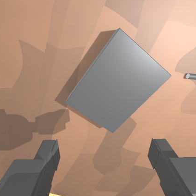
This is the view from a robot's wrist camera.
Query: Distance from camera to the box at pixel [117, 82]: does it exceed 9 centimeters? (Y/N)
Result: Y
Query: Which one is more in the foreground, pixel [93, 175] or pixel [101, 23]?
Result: Pixel [101, 23]
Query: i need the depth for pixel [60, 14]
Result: 21.4 centimeters
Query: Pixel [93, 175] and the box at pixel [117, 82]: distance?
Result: 30.7 centimeters
